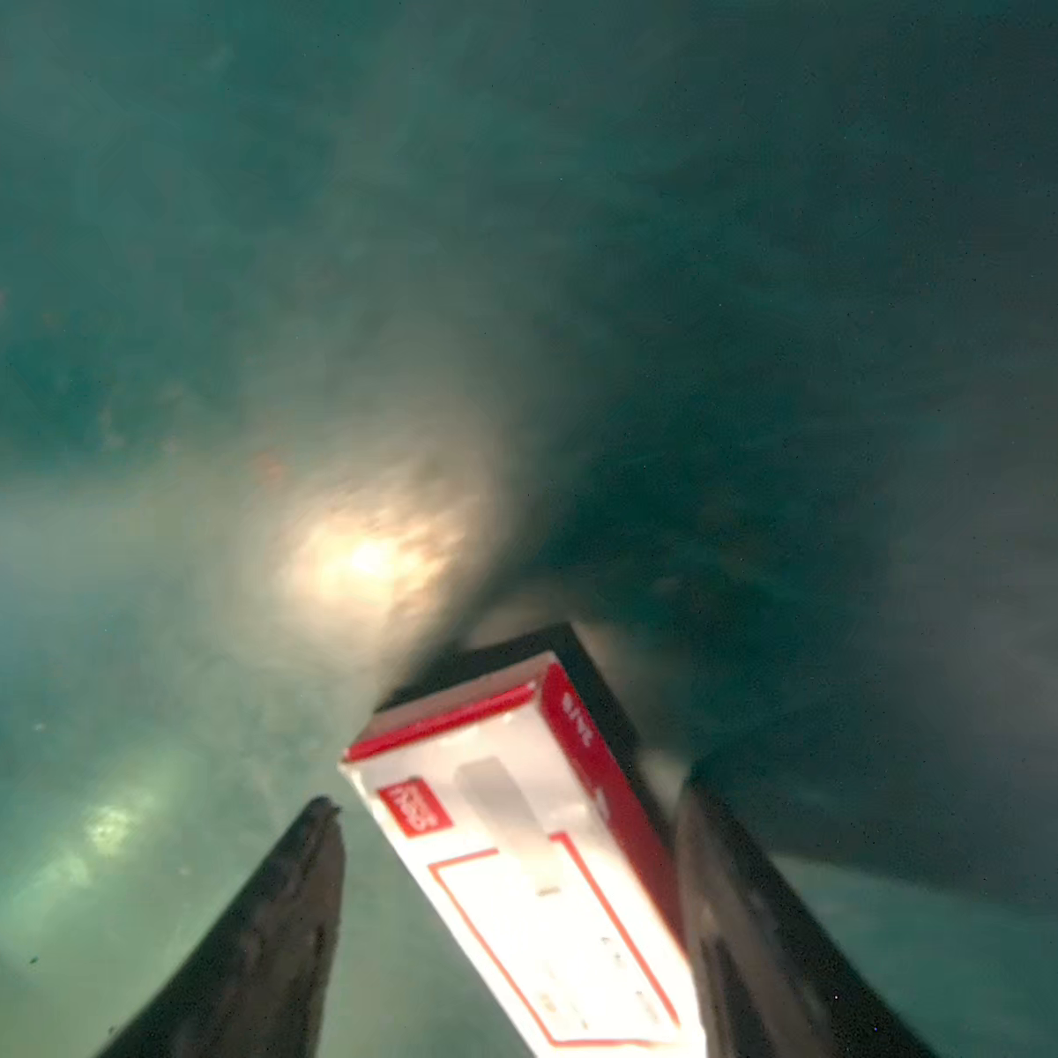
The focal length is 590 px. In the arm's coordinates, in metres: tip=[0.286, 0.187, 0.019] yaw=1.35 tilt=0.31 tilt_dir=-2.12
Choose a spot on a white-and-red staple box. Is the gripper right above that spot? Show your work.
White-and-red staple box: pixel (526, 852)
Where the gripper would land: (492, 825)
Gap right in the image ≈ 0.006 m
Gap up in the image ≈ -0.001 m
Image right, in the arm's axes = (cos(yaw), sin(yaw)) = (cos(1.35), sin(1.35)) = (0.219, 0.976)
Image up, in the arm's axes = (-sin(yaw), cos(yaw)) = (-0.976, 0.219)
Move = gap right × image right + gap up × image up = 0.006 × (0.219, 0.976) + (-0.001) × (-0.976, 0.219) = (0.002, 0.006) m
Target = tip + move = (0.286, 0.187) + (0.002, 0.006) = (0.288, 0.193) m
Length of the move = √(0.002² + 0.006²) = 0.006 m
Lined up (within 0.02 m)? 0.006 < 0.02, so yes
